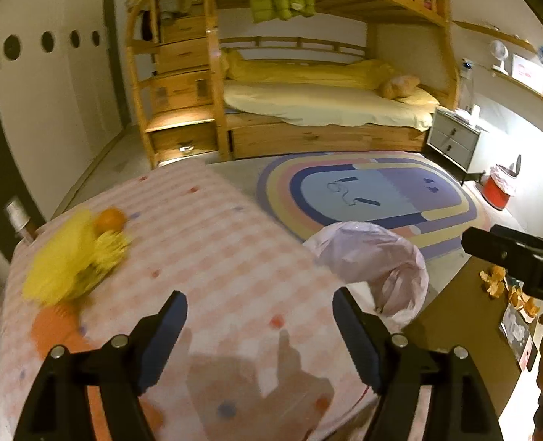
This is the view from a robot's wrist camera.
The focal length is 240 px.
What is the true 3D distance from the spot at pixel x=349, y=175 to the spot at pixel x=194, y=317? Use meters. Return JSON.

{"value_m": 1.19}

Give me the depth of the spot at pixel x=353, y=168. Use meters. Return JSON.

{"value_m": 1.28}

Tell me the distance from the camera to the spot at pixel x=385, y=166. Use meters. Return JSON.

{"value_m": 1.34}

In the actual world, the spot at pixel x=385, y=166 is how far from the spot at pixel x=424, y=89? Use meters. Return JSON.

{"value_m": 1.21}

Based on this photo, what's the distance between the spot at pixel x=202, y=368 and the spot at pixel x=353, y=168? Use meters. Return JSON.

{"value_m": 1.31}

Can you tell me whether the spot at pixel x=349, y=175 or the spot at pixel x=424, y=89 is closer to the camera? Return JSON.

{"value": "spot at pixel x=349, y=175"}

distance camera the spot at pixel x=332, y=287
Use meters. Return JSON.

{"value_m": 0.22}

